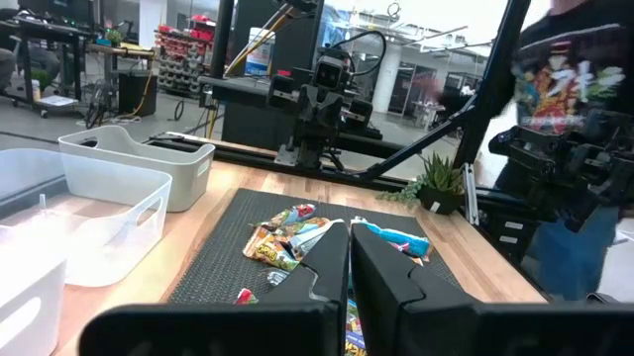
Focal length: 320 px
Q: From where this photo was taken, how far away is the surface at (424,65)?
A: The camera is 340.4 centimeters from the surface at (424,65).
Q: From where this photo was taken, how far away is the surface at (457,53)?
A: The camera is 335.7 centimeters from the surface at (457,53).
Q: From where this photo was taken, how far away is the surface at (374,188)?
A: The camera is 75.9 centimeters from the surface at (374,188).
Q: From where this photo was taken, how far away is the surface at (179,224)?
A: The camera is 45.1 centimeters from the surface at (179,224).
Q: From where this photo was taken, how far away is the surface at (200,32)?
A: The camera is 397.9 centimeters from the surface at (200,32).
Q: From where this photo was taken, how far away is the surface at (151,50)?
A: The camera is 369.8 centimeters from the surface at (151,50).
